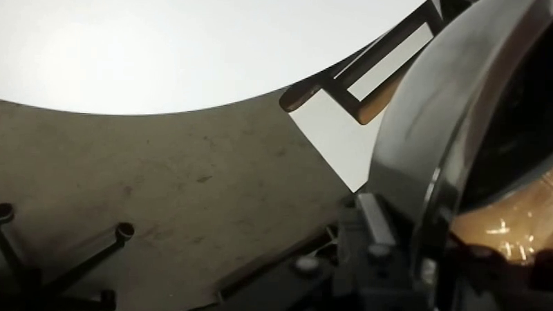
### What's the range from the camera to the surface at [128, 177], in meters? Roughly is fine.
1.77 meters.

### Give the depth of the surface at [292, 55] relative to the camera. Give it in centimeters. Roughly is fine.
67 centimeters.

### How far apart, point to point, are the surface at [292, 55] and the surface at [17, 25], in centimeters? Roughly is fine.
32 centimeters.

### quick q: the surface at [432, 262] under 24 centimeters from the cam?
Yes.

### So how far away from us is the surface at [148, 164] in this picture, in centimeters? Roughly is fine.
178 centimeters.

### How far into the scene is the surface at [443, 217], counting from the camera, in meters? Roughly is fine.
0.13 meters.

